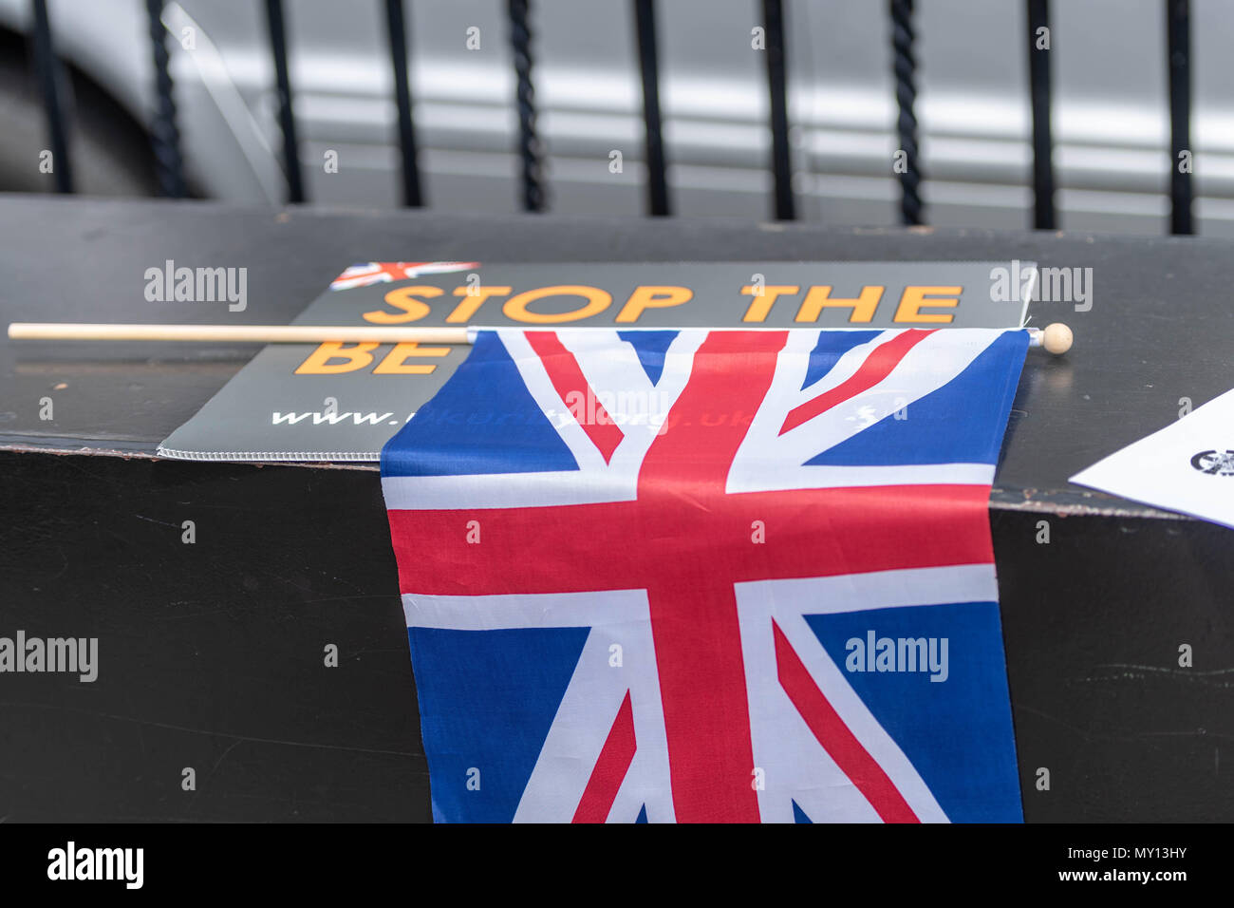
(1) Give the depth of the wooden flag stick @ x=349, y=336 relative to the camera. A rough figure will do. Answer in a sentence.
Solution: The estimated depth of the wooden flag stick @ x=349, y=336 from the camera is 126 centimetres.
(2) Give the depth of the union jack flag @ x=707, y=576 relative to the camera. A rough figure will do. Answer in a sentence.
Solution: The estimated depth of the union jack flag @ x=707, y=576 from the camera is 107 centimetres.
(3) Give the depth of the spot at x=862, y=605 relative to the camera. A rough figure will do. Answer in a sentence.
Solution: The estimated depth of the spot at x=862, y=605 from the camera is 106 centimetres.
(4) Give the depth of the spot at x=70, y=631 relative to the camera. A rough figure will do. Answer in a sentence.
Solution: The estimated depth of the spot at x=70, y=631 from the camera is 120 centimetres.
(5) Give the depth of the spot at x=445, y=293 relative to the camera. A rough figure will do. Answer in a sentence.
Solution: The estimated depth of the spot at x=445, y=293 from the camera is 133 centimetres.
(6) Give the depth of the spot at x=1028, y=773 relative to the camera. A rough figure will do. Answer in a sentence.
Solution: The estimated depth of the spot at x=1028, y=773 from the camera is 108 centimetres.
